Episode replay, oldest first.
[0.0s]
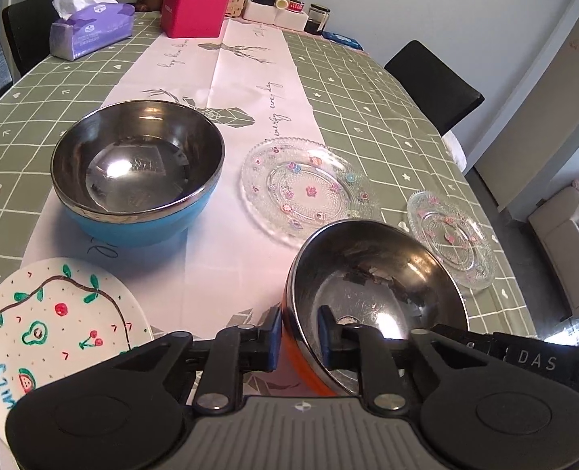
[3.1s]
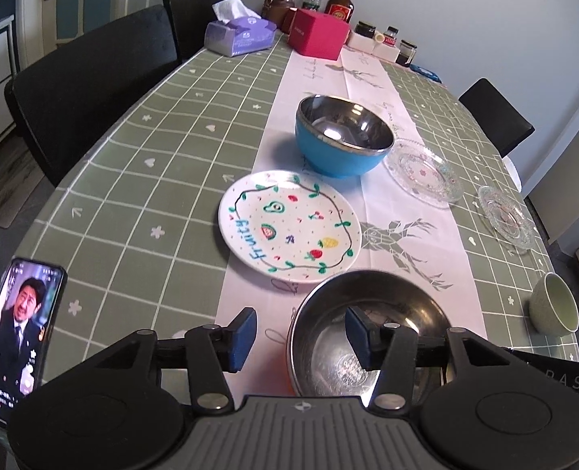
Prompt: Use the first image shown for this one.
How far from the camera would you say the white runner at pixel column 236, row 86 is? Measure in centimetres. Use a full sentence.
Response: The camera depth at the white runner at pixel column 236, row 86 is 41.8 cm.

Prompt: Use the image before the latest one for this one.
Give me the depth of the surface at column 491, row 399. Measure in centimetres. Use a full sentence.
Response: The picture puts the surface at column 491, row 399 at a depth of 4.9 cm.

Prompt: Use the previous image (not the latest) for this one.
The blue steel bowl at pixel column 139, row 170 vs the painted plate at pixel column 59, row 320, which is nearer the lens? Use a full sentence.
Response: Between the blue steel bowl at pixel column 139, row 170 and the painted plate at pixel column 59, row 320, the lens is nearest to the painted plate.

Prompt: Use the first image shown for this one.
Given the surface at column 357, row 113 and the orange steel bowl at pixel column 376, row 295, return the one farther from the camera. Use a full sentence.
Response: Between the surface at column 357, row 113 and the orange steel bowl at pixel column 376, row 295, the greater distance from the camera belongs to the surface at column 357, row 113.

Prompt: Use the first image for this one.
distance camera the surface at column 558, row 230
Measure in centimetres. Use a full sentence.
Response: The z-distance from the camera to the surface at column 558, row 230 is 170.7 cm.

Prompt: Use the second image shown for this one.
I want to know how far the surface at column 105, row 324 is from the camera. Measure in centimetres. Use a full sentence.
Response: From where the picture was taken, the surface at column 105, row 324 is about 20.6 cm away.

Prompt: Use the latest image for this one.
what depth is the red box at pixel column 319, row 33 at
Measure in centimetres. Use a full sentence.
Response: The camera is separated from the red box at pixel column 319, row 33 by 66.4 cm.

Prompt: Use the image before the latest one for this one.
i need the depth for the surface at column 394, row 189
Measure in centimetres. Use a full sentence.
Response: The estimated depth of the surface at column 394, row 189 from the camera is 37.4 cm.

